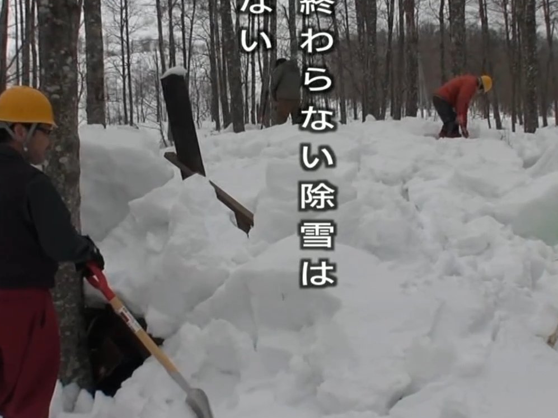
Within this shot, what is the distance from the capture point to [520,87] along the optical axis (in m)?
24.0

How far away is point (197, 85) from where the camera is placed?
36497 mm

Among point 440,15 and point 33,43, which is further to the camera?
point 440,15

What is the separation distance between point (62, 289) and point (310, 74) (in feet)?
11.4

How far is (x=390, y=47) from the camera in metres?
19.9

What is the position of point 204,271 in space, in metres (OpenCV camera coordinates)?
(-0.49, 0.41, 4.10)

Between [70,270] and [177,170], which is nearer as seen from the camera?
[70,270]

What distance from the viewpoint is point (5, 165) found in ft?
9.39

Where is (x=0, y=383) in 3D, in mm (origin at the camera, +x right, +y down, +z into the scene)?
(-1327, 832, 3000)

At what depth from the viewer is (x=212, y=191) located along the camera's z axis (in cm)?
495

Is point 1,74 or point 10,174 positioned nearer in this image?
point 10,174

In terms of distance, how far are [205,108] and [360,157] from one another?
37.6 meters

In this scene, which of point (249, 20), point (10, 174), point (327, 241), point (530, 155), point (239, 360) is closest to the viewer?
point (10, 174)

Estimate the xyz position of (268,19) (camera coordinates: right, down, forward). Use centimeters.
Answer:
(-20, -379, 1260)

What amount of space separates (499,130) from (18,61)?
40.2 ft

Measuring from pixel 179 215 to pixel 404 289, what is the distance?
166 centimetres

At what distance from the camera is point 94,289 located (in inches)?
163

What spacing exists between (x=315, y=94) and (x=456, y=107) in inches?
161

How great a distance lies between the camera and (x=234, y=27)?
1412cm

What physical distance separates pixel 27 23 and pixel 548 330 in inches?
556

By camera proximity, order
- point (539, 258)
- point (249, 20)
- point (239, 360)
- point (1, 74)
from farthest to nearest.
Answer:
point (1, 74), point (249, 20), point (539, 258), point (239, 360)

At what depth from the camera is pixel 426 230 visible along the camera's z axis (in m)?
5.65

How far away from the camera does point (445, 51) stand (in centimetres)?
2488
